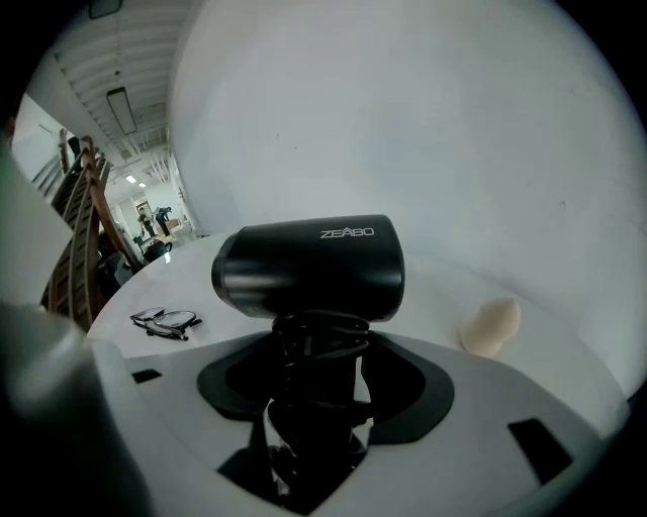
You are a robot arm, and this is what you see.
Looking at the spot at pixel (233, 281) and the spot at pixel (208, 134), the one further back is the spot at pixel (208, 134).
In this photo, of the spot at pixel (384, 150) and the spot at pixel (247, 210), the more distant one is the spot at pixel (247, 210).
Relative to the camera, the spot at pixel (277, 191) sits at a depth of 20.3 inches.
The actual distance between the spot at pixel (250, 278) and the spot at pixel (208, 134) is close to 34.3 inches.
Comparing the spot at pixel (281, 121) and the spot at pixel (250, 278), the smaller distance from the camera belongs to the spot at pixel (250, 278).
The segment joining the spot at pixel (247, 210) and the spot at pixel (233, 281) has a length of 26.6 inches.
